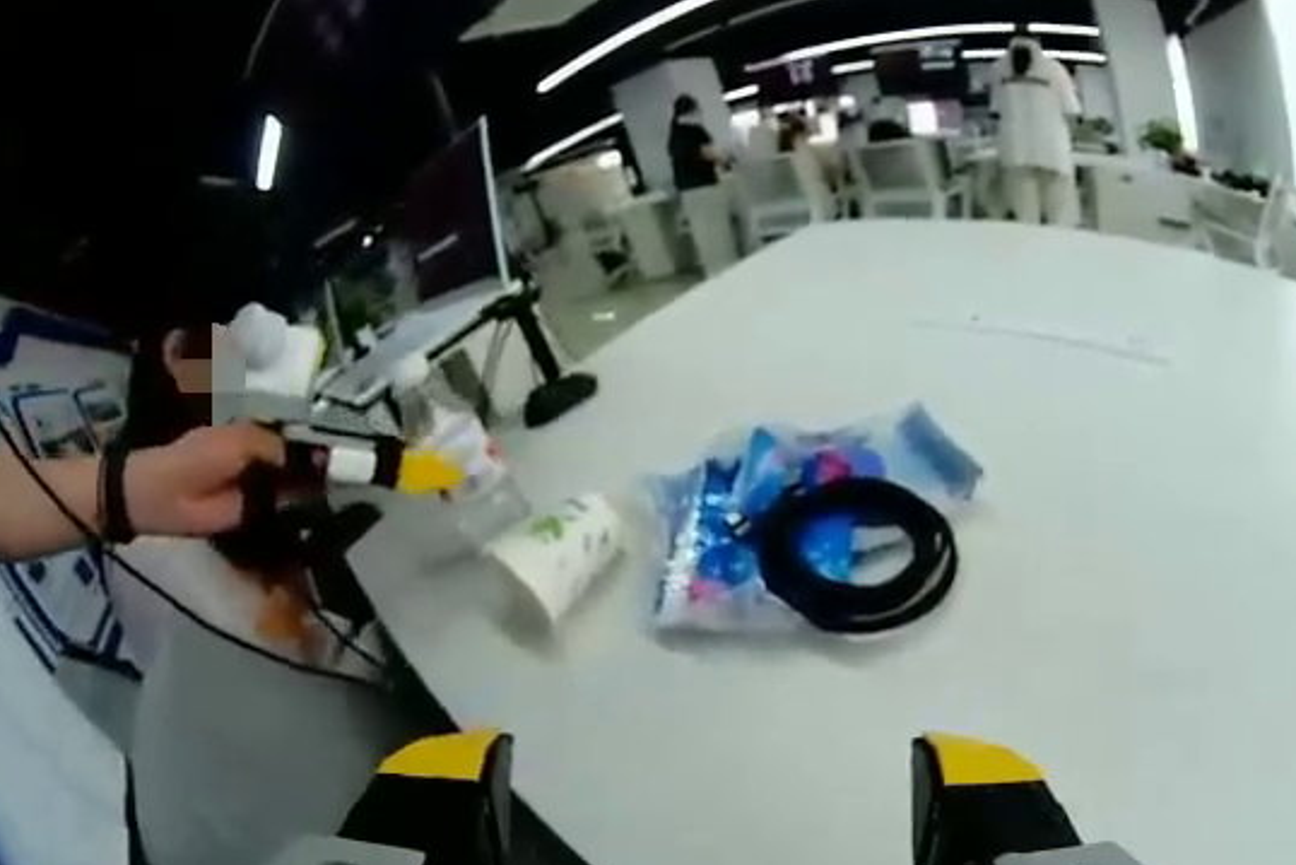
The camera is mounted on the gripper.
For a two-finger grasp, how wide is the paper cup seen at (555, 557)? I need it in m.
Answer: 0.052 m
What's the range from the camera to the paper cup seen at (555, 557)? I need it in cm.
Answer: 29.6 cm
